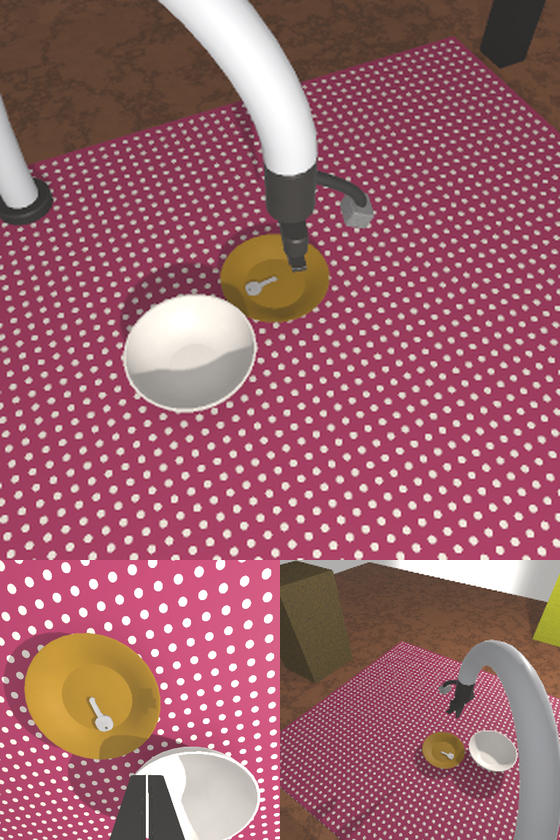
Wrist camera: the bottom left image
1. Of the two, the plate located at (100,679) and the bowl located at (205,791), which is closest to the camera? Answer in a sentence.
The plate located at (100,679) and the bowl located at (205,791) differ in depth, and the closer of them is the plate.
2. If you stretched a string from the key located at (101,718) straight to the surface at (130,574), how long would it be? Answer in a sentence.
The key located at (101,718) and the surface at (130,574) sit about 16.3 centimetres from each other.
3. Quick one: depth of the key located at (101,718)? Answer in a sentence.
The key located at (101,718) is at a depth of 23.0 centimetres.
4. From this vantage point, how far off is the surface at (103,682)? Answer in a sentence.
The distance from the camera to the surface at (103,682) is 21.5 centimetres.
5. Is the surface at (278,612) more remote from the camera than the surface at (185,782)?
No
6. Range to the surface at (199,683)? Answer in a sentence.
The surface at (199,683) has a depth from the camera of 21.3 centimetres.
